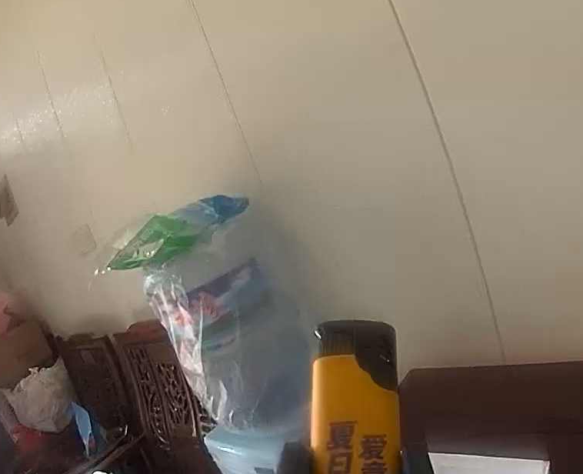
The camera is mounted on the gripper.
quick check: the point at (493,219) or the yellow lighter near (354,465) closer to cam?
1: the yellow lighter near (354,465)
2: the point at (493,219)
=> 1: the yellow lighter near (354,465)
Looking at this photo, is the point at (458,130) farther from the camera than the point at (464,336)?
1: No
2: Yes
=> 1: No
Estimate the distance between the camera and the point at (169,375).
1: 709 millimetres
2: 387 millimetres
3: 1298 millimetres
=> 3: 1298 millimetres
Next: the point at (61,469) or the point at (370,216), which is closer to the camera?
1: the point at (370,216)
2: the point at (61,469)
=> 1: the point at (370,216)
How far are the point at (61,469) and the yellow lighter near (354,465) from each other?
1: 1147 millimetres
2: 2127 millimetres
=> 2: 2127 millimetres
